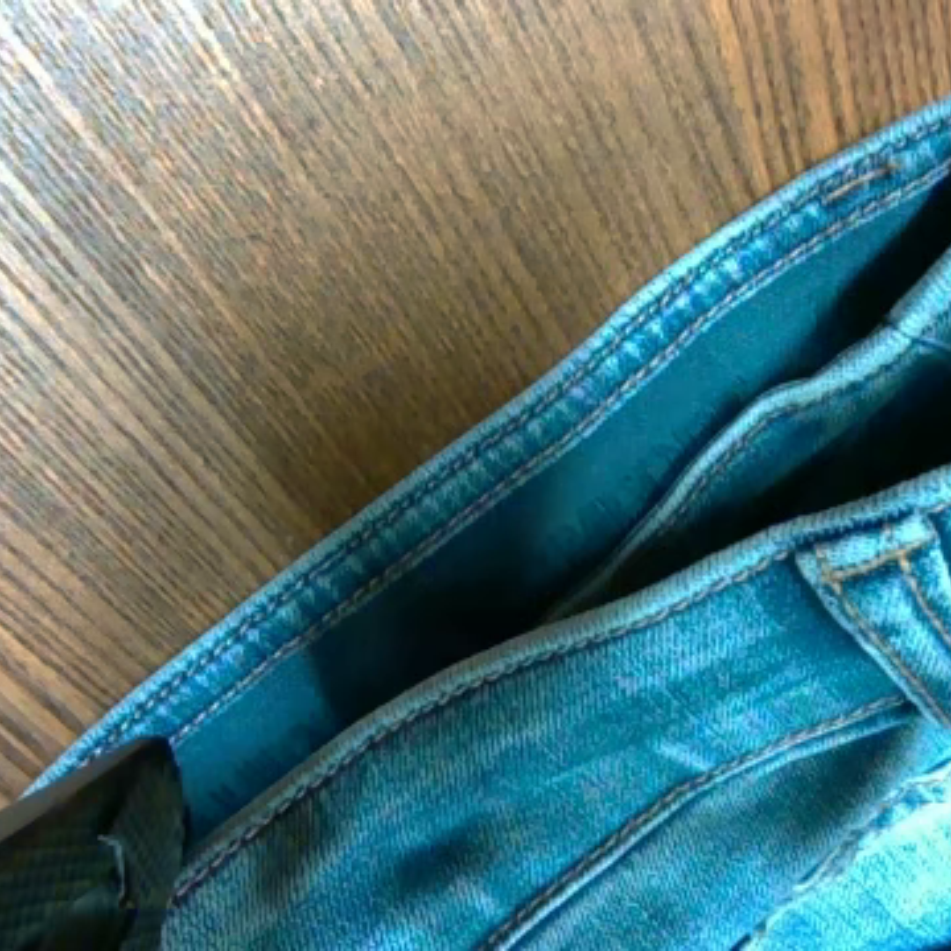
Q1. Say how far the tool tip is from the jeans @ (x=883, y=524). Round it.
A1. About 4 centimeters from the jeans.

